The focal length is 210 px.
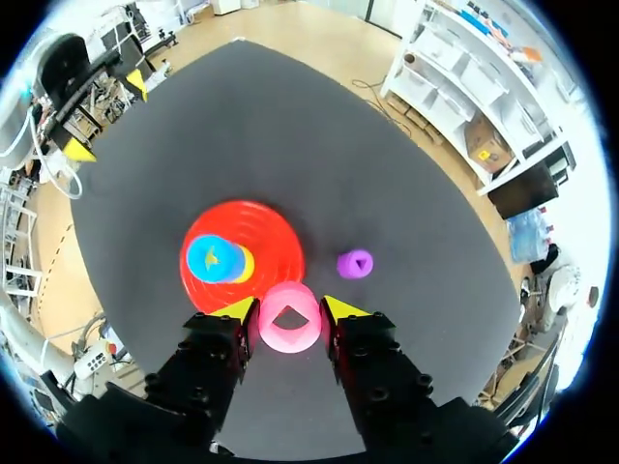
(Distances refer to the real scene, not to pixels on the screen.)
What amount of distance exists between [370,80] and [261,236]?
1783mm

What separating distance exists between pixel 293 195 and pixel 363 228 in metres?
0.112

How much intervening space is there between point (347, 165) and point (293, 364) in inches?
12.31

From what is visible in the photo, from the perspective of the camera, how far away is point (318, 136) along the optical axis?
1.047 feet

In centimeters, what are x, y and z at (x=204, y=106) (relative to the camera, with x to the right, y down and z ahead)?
(-18.6, -24.0, 33.1)

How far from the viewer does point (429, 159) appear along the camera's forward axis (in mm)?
323

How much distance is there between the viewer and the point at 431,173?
0.317m

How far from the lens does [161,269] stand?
0.262 metres

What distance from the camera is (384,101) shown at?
1279mm

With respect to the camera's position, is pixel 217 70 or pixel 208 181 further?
pixel 217 70

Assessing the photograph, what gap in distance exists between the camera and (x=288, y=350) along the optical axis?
0.094m

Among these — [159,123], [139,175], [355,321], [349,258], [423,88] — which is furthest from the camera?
[423,88]

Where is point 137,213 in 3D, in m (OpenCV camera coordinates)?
(-0.280, -0.022, 0.279)

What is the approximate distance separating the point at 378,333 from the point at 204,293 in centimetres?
22.8

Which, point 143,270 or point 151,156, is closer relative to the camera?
point 143,270

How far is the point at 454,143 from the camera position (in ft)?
3.496

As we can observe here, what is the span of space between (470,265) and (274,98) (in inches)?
19.61

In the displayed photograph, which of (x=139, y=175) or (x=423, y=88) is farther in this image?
(x=423, y=88)

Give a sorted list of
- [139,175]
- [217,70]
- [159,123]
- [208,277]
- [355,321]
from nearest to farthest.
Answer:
1. [355,321]
2. [208,277]
3. [139,175]
4. [159,123]
5. [217,70]

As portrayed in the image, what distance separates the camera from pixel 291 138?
31.6 cm

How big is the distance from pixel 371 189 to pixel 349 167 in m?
0.050

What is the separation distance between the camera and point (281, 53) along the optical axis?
1.241 feet

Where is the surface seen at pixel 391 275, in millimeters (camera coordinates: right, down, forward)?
(139, 73, 275)
